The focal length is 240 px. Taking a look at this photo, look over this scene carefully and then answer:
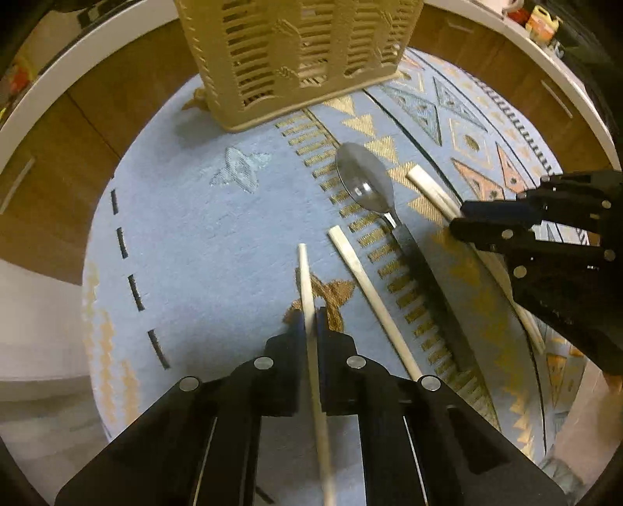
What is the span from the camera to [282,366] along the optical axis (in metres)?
0.081

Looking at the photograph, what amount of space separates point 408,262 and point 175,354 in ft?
0.508

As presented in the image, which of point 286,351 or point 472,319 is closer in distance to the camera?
point 286,351

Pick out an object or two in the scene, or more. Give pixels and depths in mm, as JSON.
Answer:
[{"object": "single pale chopstick", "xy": [306, 273], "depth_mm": 135}, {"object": "tan slatted utensil basket", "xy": [300, 58], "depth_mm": 118}]

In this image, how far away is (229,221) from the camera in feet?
0.464

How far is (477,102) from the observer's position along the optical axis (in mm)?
186

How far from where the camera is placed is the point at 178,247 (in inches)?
5.38

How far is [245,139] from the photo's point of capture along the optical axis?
0.156 metres

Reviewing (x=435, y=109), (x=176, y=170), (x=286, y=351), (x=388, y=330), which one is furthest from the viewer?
(x=435, y=109)

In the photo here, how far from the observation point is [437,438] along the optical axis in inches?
1.76

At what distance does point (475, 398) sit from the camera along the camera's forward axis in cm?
11.9

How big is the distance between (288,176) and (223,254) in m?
0.064

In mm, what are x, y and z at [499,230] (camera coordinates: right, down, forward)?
(105, -15, 103)

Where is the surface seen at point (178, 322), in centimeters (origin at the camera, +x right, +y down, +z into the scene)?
(-8.0, 3.9, 12.6)

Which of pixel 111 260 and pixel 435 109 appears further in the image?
pixel 435 109

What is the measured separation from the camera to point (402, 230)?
0.144 m

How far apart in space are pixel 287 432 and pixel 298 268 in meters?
0.100

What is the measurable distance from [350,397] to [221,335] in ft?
0.284
